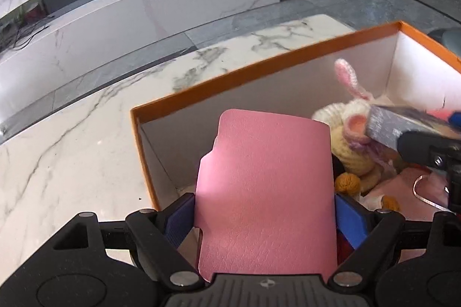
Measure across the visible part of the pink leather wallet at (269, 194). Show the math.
Real size ≈ 7.3 cm
Edges: (195, 195), (334, 194)
Size in the image = sqrt((334 - 195)^2 + (195 - 194)^2) = 139 px
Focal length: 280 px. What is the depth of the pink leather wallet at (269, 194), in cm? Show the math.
Distance = focal length * real size / size in the image = 280 * 7.3 / 139 = 14.7 cm
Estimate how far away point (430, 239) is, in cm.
7.1
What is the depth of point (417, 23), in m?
1.413
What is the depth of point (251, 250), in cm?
12.1
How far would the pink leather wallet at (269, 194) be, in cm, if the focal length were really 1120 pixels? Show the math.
Distance = focal length * real size / size in the image = 1120 * 7.3 / 139 = 58.8 cm
